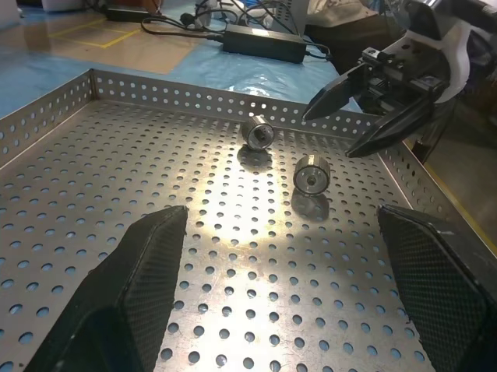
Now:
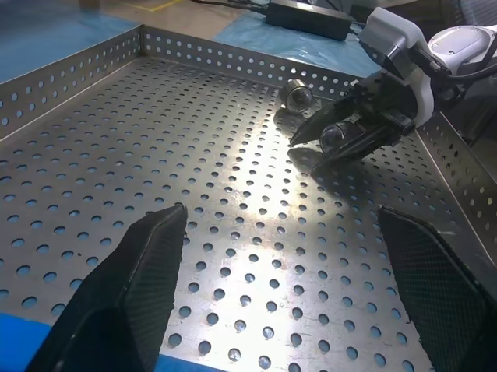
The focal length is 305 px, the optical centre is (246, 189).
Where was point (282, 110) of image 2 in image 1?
[245, 147]
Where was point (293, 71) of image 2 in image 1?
[252, 105]
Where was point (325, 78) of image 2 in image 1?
[285, 109]
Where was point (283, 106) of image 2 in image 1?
[245, 143]
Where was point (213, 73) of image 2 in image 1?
[171, 112]
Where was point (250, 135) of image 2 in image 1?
[213, 182]
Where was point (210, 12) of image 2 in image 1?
[166, 42]
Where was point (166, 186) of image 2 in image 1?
hidden
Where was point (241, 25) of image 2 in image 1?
[198, 55]
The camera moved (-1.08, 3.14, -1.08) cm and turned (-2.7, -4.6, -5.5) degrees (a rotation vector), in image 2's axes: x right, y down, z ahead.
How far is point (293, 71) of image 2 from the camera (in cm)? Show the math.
Same point in image 1: (252, 105)
Lens distortion: small
With the camera's turn undone = (252, 105) rotated by (2.7, 4.6, 5.5) degrees = (286, 91)
Disparity in y = 91 − 71 = 20 px
Pixels from centre = 91 − 189 = -98 px
Depth = (focal length × move down − pixels from centre × move ahead) ÷ disparity = (305 × 3.14 − (-98) × (-1.08)) ÷ 20 = (957.7 − 105.84) ÷ 20 = 851.86 ÷ 20 = 42.6 cm
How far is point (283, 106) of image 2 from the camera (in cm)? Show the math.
Same point in image 1: (245, 143)
Lens distortion: small
With the camera's turn undone = (245, 143) rotated by (2.7, 4.6, 5.5) degrees = (275, 129)
Disparity in y = 129 − 106 = 23 px
Pixels from centre = 129 − 189 = -60 px
Depth = (focal length × move down − pixels from centre × move ahead) ÷ disparity = (305 × 3.14 − (-60) × (-1.08)) ÷ 23 = (957.7 − 64.8) ÷ 23 = 892.9 ÷ 23 = 38.8 cm
